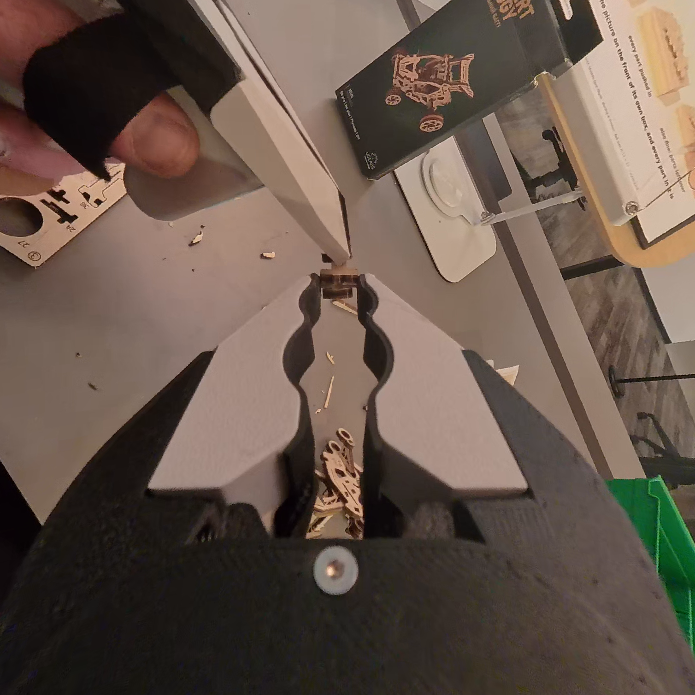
Could you estimate how far the stand at (462,231) is from the camera? Answer in cm. Tell me briefly.
It's roughly 47.1 cm from the lens.
Depth to the dark kit box at (458,63), please. Answer in cm. Tell me briefly.
The depth is 28.9 cm.
From the camera, how far is the small dark-edged wooden block at (338,282)? Answer in cm. Tell me briefly.
Estimated at 13.9 cm.
What's the camera's distance to the surface at (674,452)? Answer in cm. Tell me briefly.
It's about 317.1 cm away.
